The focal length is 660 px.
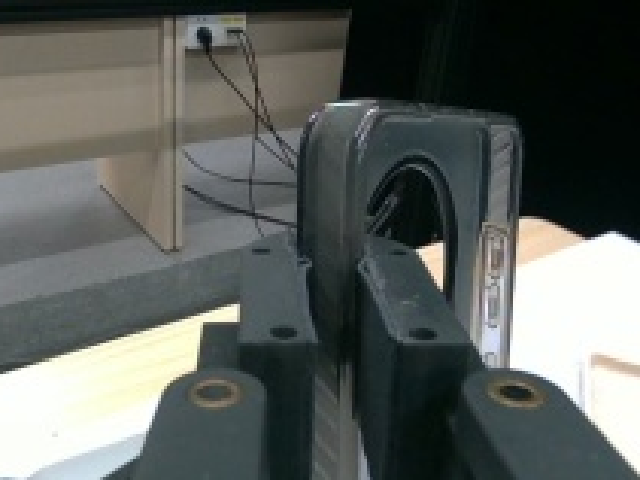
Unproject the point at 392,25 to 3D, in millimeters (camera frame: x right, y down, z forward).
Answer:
(160, -480, 1496)

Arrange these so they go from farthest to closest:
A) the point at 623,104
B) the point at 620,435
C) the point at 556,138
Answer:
the point at 556,138 → the point at 623,104 → the point at 620,435

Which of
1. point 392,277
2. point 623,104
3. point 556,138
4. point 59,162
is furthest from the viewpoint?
point 59,162

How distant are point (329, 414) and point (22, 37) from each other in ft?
5.116

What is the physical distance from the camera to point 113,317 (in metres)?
1.614

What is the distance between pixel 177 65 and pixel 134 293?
0.600 m

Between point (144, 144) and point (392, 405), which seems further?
point (144, 144)

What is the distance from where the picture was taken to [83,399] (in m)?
0.453

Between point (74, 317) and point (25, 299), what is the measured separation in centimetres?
16.1

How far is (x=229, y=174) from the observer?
2.353m

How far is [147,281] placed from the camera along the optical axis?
1.776 meters

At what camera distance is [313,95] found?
1926 millimetres

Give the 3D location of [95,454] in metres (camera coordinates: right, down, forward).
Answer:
(-0.136, 0.129, 0.386)

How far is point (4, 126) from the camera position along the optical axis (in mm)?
1488

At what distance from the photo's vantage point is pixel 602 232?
1327mm

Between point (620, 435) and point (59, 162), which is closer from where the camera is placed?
point (620, 435)

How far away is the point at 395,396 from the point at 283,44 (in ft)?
5.913

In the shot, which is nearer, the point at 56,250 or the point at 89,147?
the point at 89,147

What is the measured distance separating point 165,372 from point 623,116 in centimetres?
106.1

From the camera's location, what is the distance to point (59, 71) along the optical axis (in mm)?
1504

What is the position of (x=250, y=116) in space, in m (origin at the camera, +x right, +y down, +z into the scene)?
(-0.200, -0.345, 1.845)

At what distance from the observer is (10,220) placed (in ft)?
6.565

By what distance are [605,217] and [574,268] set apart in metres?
0.741
